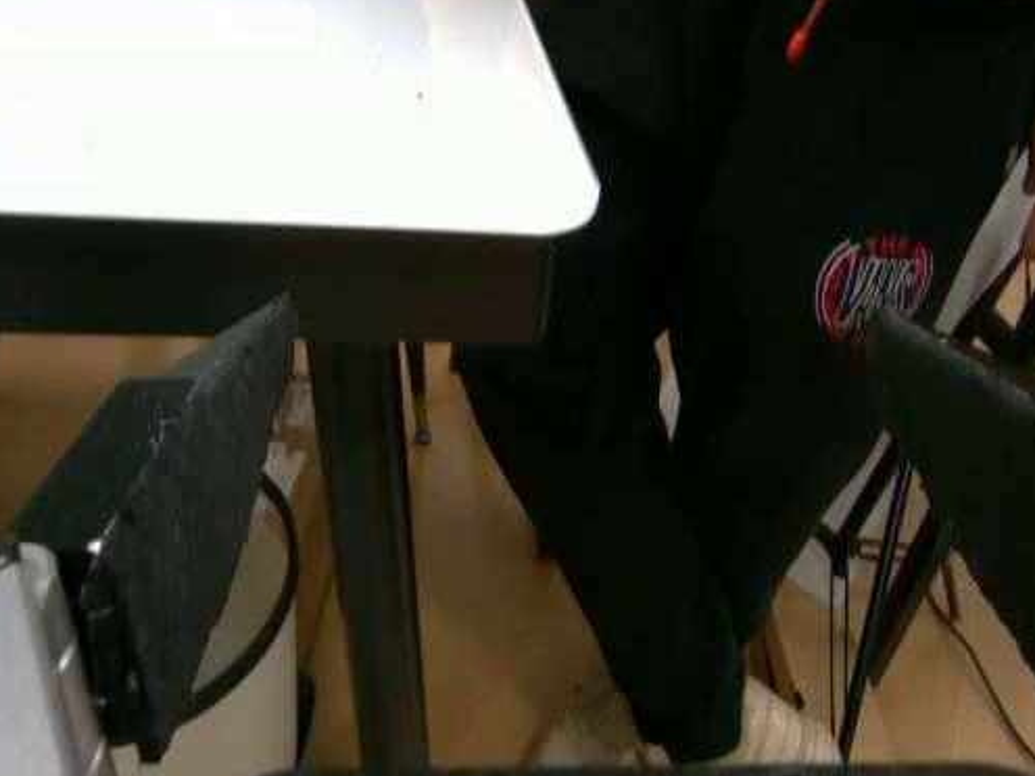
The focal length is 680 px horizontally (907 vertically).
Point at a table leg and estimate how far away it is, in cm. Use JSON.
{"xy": [355, 380], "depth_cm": 29.6}
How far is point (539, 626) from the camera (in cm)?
103.9
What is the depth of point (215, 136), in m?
0.239
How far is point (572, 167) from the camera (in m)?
0.254
